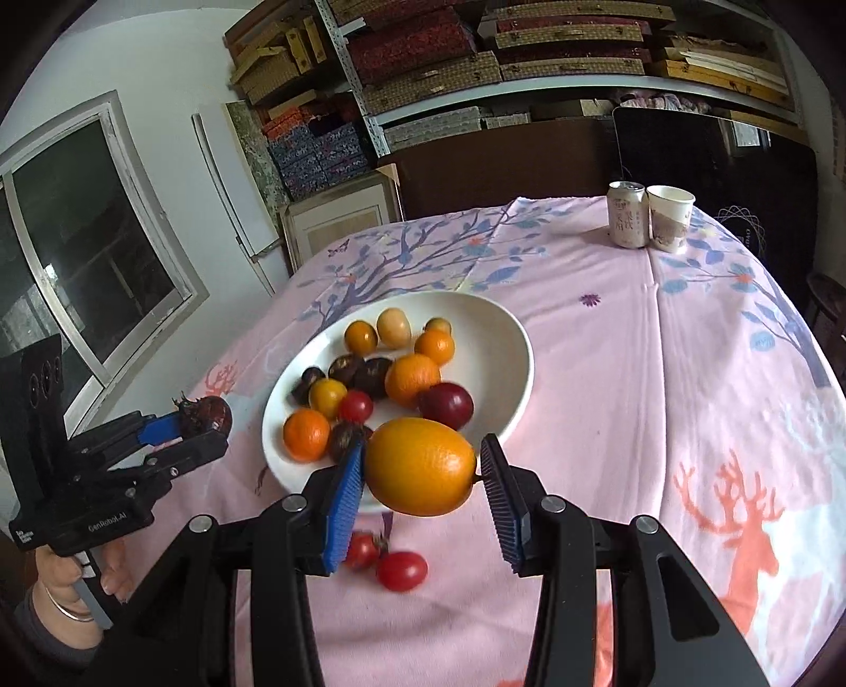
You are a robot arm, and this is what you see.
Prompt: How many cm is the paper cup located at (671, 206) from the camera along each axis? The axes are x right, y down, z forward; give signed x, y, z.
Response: (32.1, -20.1, 29.9)

